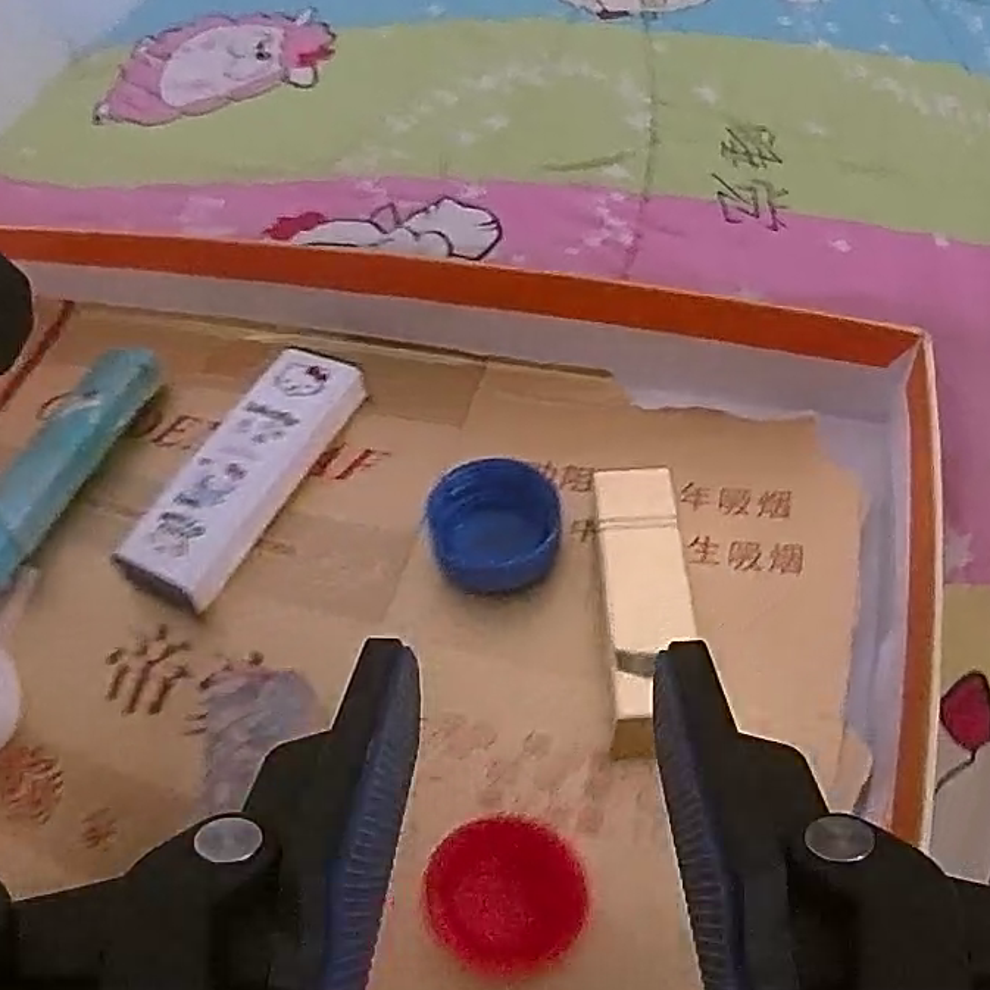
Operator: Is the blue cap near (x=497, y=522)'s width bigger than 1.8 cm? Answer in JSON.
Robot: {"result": true}
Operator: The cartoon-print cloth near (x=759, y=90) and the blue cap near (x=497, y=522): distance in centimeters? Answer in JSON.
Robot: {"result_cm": 22.5}
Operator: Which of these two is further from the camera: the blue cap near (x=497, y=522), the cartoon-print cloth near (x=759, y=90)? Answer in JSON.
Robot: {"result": "cartoon-print cloth"}
